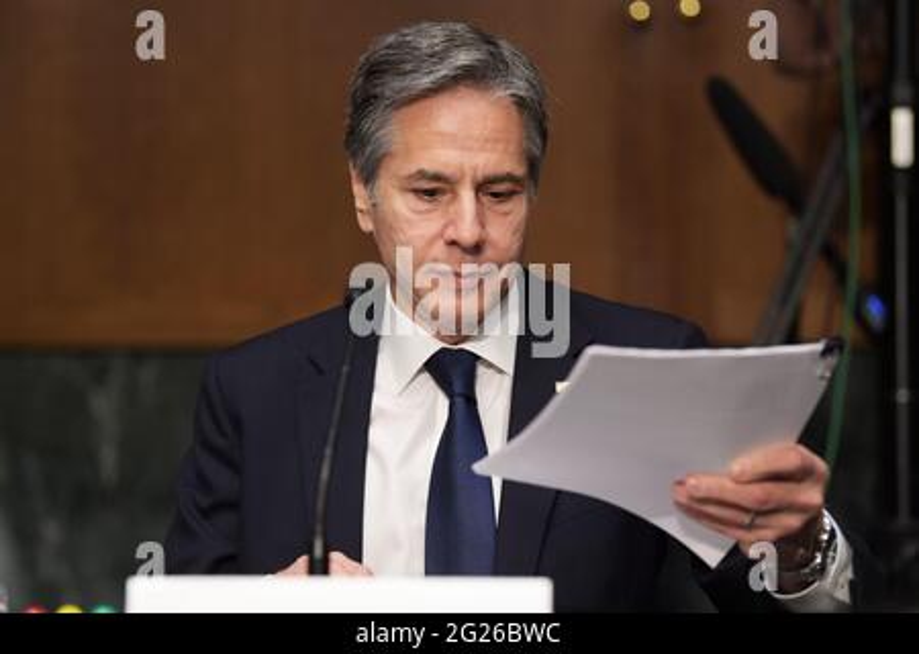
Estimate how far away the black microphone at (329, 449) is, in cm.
360.5
